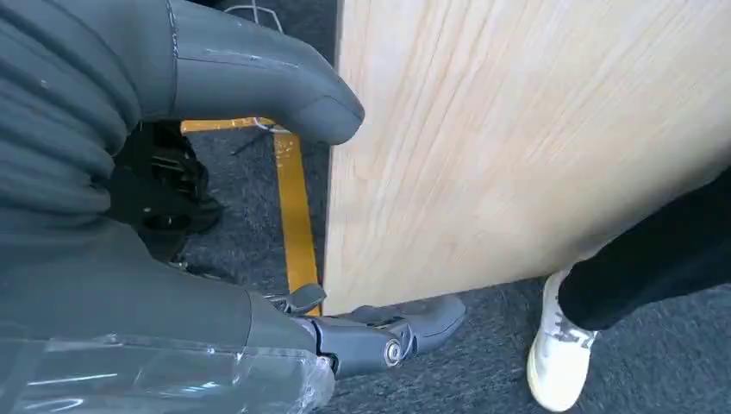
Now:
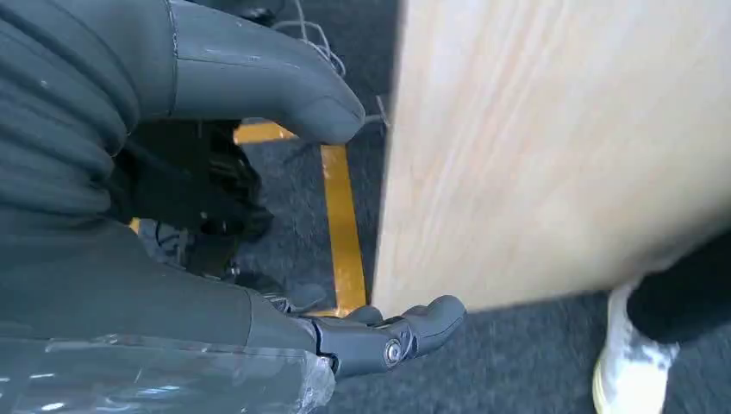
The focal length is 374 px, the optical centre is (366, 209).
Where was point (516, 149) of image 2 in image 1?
[452, 151]
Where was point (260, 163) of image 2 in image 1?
[210, 154]
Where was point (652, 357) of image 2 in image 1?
[578, 337]
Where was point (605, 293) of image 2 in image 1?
[542, 279]
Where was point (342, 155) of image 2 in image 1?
[296, 145]
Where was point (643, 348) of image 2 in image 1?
[571, 330]
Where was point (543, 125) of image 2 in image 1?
[475, 130]
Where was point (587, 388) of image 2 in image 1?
[522, 367]
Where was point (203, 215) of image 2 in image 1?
[147, 209]
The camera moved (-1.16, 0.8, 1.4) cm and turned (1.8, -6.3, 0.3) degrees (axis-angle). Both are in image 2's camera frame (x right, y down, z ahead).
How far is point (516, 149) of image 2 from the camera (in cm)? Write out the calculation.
Match in image 1: (452, 151)
Lens distortion: small
Corrected for the turn = (452, 151) rotated by (-1.8, 6.3, -0.3) degrees = (496, 161)
Shift in x = 496 − 516 = -20 px
Pixels from centre = 496 − 366 = 130 px
Depth = (focal length × move right − pixels from centre × move ahead) ÷ shift = (374 × (-1.16) − 130 × 1.4) ÷ (-20) = (-433.84 − 182) ÷ (-20) = -615.84 ÷ (-20) = 30.8 cm
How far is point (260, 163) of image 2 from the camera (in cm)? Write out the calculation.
Match in image 1: (210, 154)
Lens distortion: small
Corrected for the turn = (210, 154) rotated by (-1.8, 6.3, -0.3) degrees = (257, 169)
Shift in y = 169 − 163 = 6 px, too small to triangulate
Estimated depth ≈ 89.0 cm
